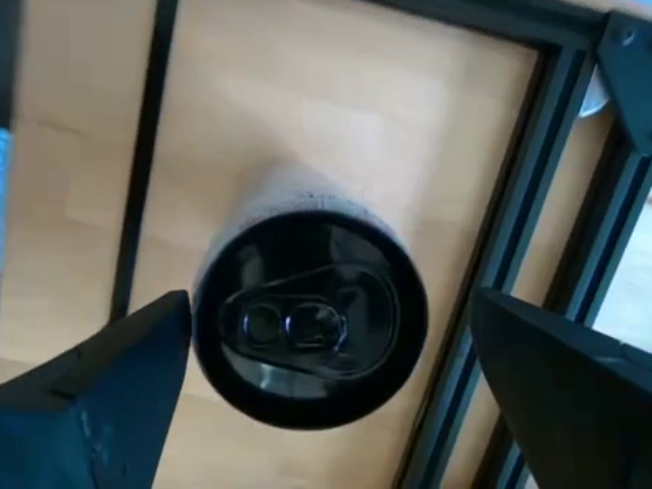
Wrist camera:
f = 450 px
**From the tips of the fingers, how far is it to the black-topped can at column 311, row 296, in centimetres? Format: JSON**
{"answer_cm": 1.1}

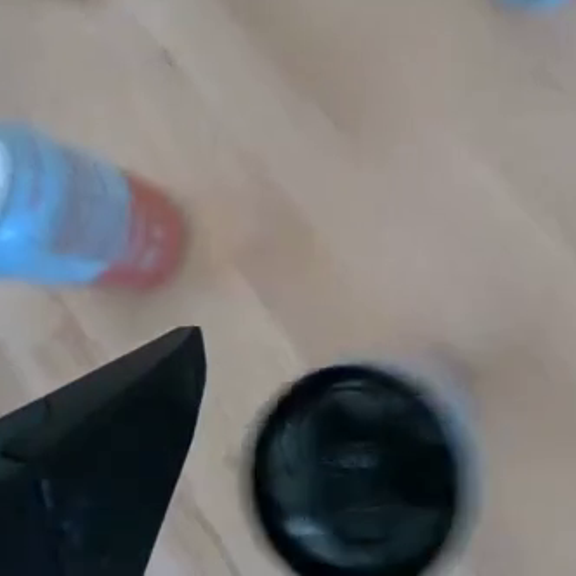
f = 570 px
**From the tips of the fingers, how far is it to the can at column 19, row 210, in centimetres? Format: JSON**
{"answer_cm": 17.5}

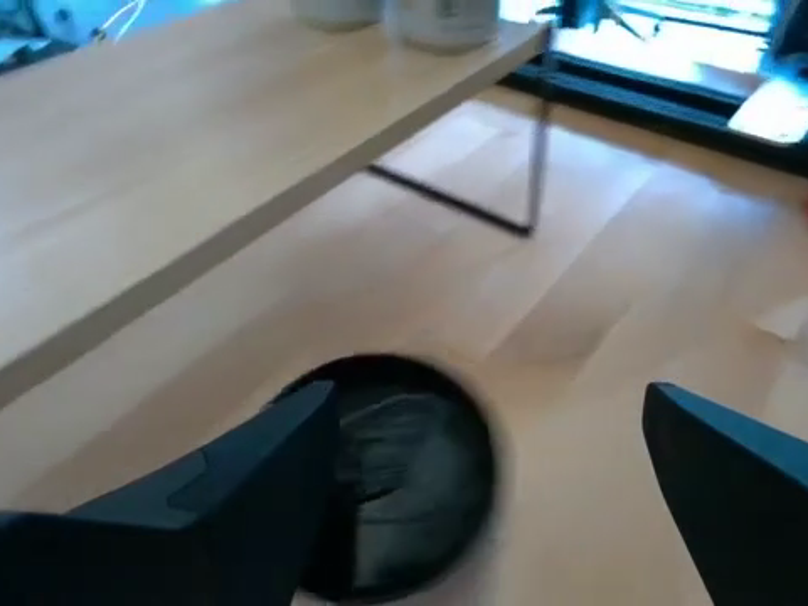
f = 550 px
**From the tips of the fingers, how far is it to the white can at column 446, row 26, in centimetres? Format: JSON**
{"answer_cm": 21.7}

